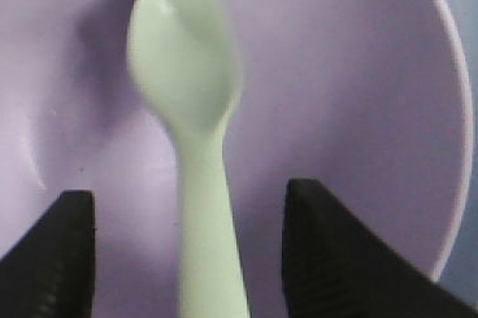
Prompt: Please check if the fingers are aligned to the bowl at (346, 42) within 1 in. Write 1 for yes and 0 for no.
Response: 0

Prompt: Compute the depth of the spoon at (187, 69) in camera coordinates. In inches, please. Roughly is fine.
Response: 6 in

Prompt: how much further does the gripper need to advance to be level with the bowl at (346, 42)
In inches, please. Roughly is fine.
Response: 2 in

